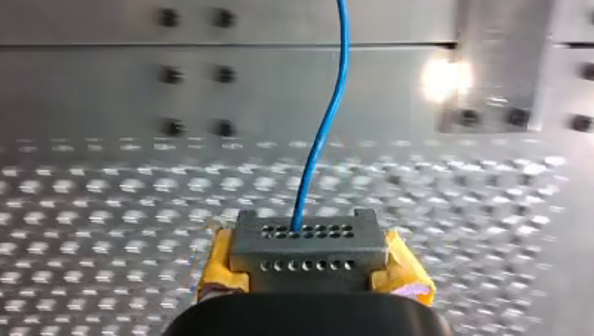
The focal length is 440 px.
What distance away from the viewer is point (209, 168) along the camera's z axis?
27.0 centimetres

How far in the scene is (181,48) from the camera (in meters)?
0.253

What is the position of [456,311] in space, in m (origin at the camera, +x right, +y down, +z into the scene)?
(0.108, 0.097, 0.298)

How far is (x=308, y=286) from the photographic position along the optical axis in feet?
0.398

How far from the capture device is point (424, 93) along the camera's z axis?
0.261 metres

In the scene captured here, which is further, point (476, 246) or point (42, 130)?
point (476, 246)

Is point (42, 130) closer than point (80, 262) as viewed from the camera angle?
Yes

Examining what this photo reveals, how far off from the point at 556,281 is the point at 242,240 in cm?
26.0

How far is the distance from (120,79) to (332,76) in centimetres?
12.0

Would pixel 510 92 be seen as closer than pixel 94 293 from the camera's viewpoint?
Yes

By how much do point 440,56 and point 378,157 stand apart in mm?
67

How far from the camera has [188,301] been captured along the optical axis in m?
0.291

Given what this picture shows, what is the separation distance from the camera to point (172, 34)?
0.823 feet

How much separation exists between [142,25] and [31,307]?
0.194m

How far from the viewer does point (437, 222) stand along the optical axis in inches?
11.09

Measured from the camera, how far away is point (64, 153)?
26.6 cm

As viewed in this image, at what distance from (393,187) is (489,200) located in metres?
0.061

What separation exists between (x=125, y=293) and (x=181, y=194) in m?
0.079

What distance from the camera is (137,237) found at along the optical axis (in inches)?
11.00

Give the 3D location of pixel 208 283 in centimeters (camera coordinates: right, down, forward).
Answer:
(-2.3, 3.0, 11.4)

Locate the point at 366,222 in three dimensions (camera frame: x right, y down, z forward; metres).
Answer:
(0.020, 0.016, 0.129)
